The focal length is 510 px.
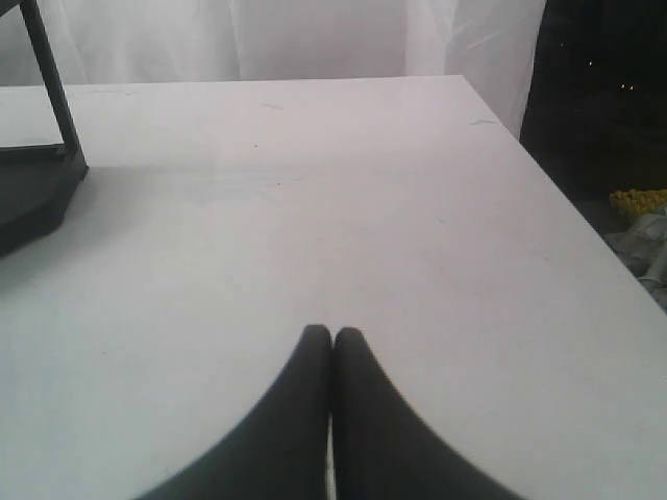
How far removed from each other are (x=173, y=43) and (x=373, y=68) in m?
0.242

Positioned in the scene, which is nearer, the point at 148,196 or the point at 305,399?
the point at 305,399

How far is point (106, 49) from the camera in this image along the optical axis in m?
0.616

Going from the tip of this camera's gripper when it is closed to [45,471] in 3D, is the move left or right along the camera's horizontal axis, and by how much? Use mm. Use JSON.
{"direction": "left", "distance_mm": 109}

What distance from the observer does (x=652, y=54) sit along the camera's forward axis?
1.294 metres

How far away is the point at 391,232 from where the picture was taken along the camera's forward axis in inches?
12.80

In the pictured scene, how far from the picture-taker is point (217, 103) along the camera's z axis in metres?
0.524

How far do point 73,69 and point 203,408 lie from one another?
0.554 metres

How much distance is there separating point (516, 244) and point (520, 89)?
41.8 centimetres

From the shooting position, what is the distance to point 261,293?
280 mm

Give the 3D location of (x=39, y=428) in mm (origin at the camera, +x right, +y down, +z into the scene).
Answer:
(-121, 82, 214)

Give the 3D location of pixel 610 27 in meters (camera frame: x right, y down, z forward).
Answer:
(0.683, -0.496, 1.273)

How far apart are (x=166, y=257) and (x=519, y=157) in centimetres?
27.5

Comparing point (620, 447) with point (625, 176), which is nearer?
point (620, 447)

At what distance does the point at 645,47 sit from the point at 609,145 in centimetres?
25.8

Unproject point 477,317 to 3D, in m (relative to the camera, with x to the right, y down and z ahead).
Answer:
(0.074, 0.045, 0.261)

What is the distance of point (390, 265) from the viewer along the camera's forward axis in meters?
0.297

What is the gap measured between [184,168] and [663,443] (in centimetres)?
34.5

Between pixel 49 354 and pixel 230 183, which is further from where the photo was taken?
pixel 230 183

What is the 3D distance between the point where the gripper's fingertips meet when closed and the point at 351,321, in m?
0.141

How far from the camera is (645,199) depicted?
1252mm

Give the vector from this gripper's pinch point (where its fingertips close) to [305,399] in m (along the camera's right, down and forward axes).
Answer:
(-0.004, -0.004, -0.036)

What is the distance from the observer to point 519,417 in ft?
0.698

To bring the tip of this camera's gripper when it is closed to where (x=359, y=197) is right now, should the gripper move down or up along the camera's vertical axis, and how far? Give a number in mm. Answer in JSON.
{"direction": "up", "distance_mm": 54}

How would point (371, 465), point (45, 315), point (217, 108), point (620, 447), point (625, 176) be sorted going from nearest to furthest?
point (371, 465)
point (620, 447)
point (45, 315)
point (217, 108)
point (625, 176)

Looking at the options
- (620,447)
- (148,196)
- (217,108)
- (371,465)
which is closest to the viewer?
(371,465)

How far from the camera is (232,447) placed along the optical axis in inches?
2.75
